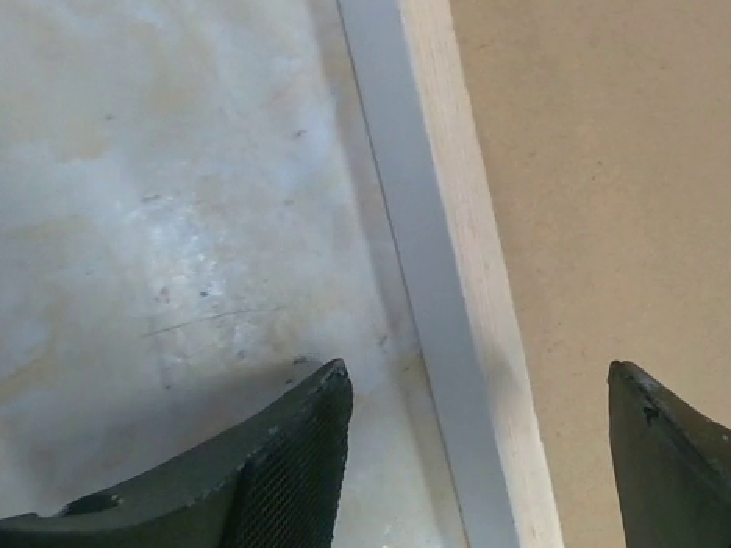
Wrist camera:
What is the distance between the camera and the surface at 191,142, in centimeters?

14.0cm

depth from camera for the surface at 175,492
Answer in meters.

0.081m

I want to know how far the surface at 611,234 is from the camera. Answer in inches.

7.9in

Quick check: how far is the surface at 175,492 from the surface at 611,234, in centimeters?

16.0cm

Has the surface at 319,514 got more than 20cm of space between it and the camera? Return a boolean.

false

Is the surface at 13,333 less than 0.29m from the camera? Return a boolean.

true

